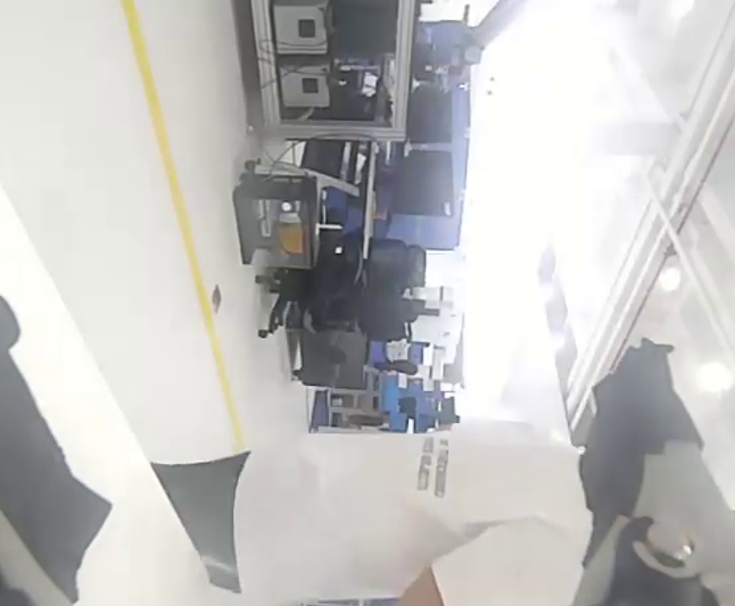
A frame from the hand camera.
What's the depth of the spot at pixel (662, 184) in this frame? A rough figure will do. 5.7 m
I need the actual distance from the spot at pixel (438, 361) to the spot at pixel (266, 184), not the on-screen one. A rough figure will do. 2.9 m
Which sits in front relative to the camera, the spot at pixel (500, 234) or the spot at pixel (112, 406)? the spot at pixel (112, 406)
